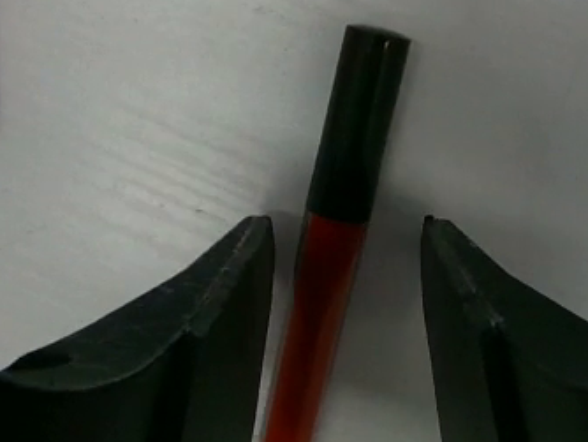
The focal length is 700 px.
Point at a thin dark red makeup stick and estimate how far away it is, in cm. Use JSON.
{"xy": [372, 60], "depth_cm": 13.3}
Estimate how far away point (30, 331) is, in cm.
15.9
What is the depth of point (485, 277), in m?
0.10
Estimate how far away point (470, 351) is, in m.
0.09
